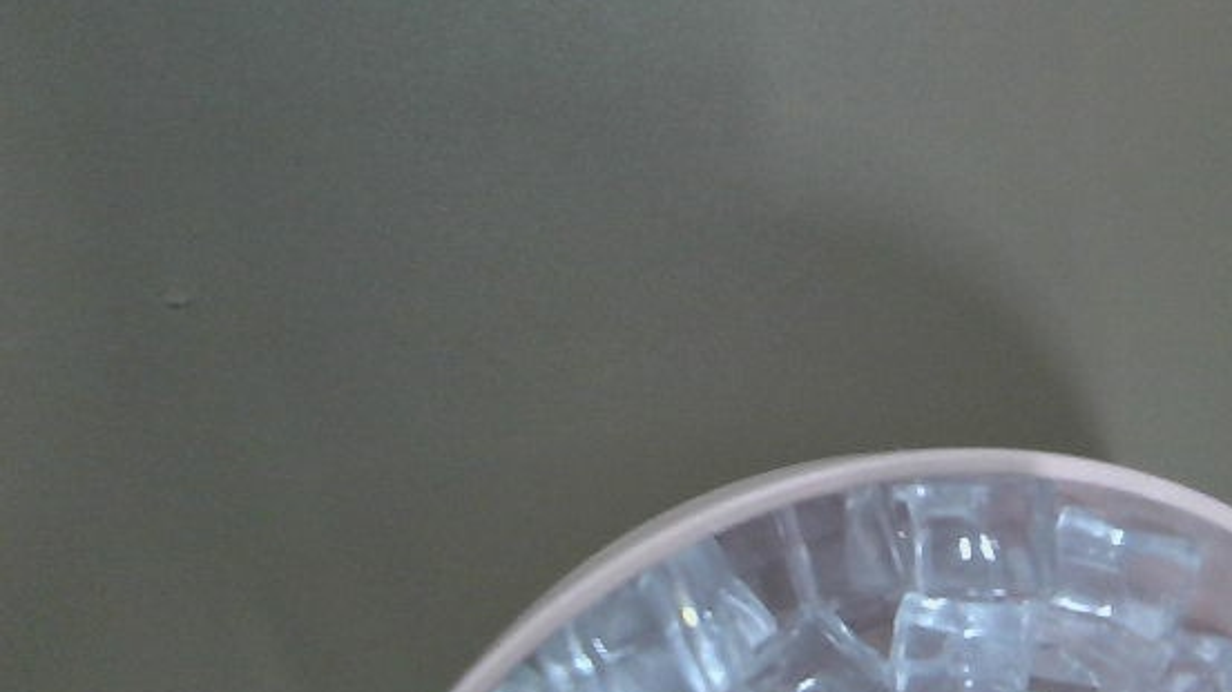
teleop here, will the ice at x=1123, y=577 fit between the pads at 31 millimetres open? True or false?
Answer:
True
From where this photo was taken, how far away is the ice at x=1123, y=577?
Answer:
Around 199 millimetres
